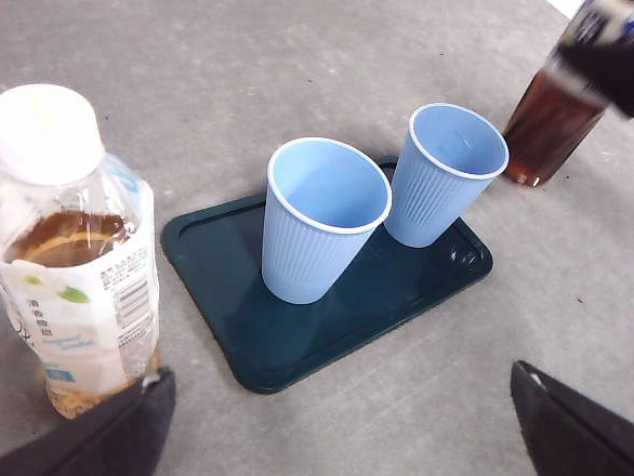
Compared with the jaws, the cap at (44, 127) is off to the left.
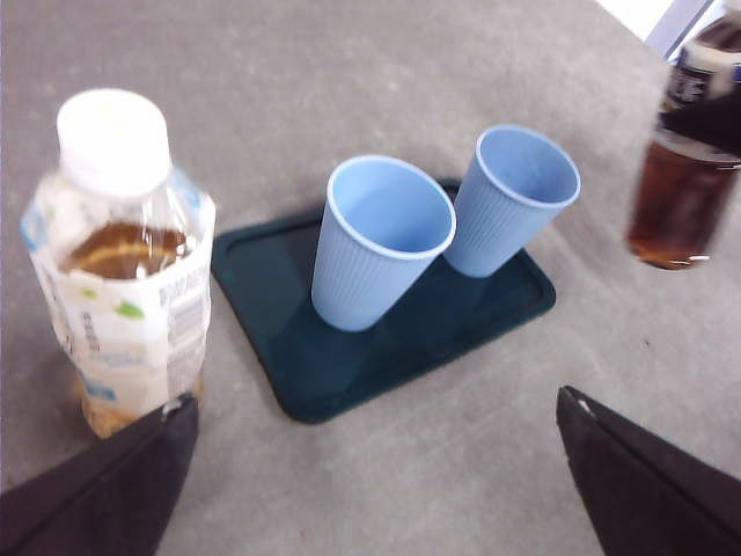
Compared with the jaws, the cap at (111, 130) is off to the left.
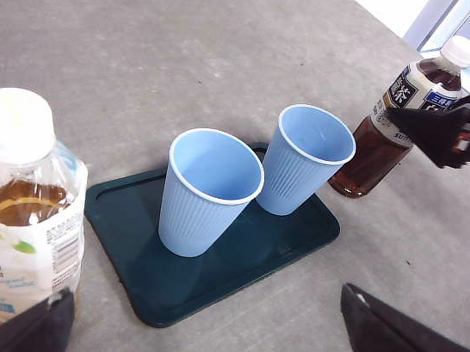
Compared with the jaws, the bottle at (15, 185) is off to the left.
